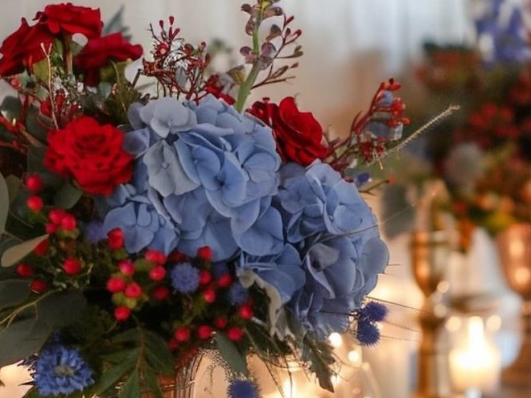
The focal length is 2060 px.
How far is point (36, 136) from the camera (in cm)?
152.3
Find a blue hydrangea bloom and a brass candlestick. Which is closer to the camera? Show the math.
Blue hydrangea bloom: at (198, 181), depth: about 143.8 cm
Brass candlestick: at (433, 344), depth: about 208.9 cm
Comparison: 143.8 < 208.9
Answer: blue hydrangea bloom
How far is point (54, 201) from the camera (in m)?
1.453
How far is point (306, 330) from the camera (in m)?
1.472
